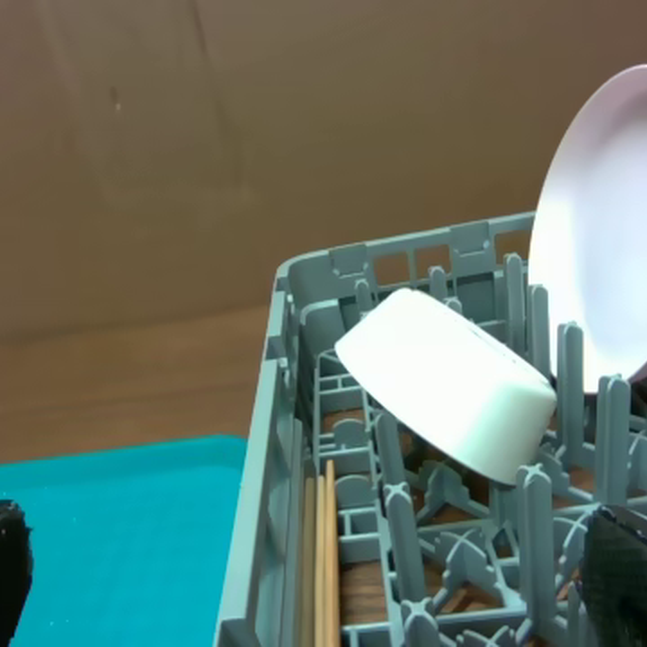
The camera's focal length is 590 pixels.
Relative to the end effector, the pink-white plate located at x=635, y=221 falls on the right.
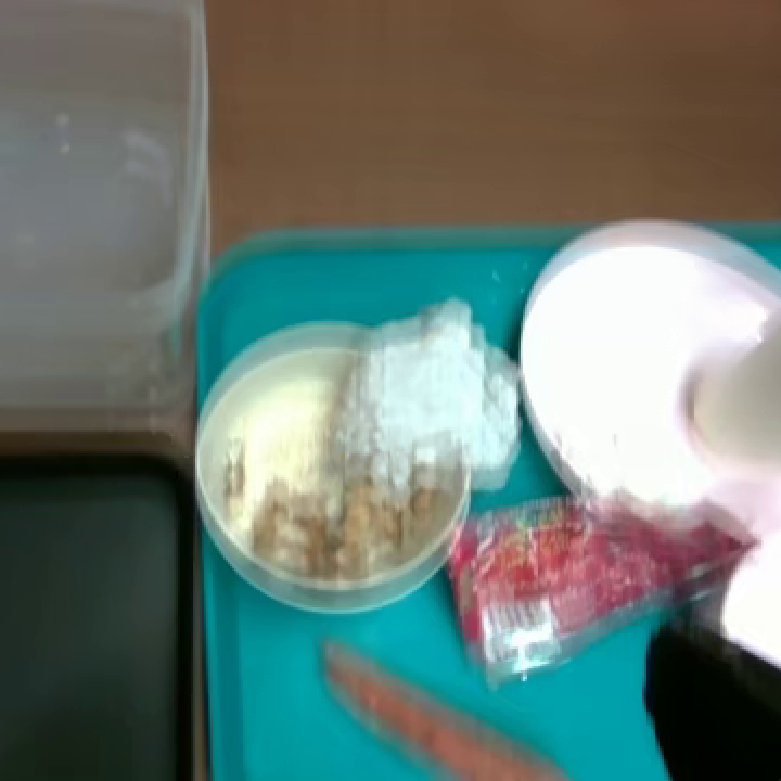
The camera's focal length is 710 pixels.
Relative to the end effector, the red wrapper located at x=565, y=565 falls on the right.
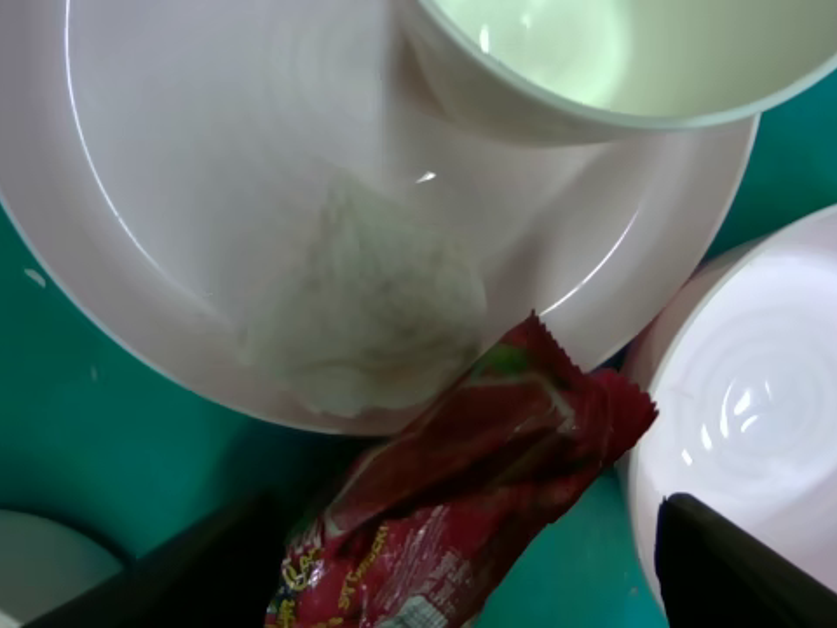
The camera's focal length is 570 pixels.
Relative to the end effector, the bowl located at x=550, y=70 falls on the right.
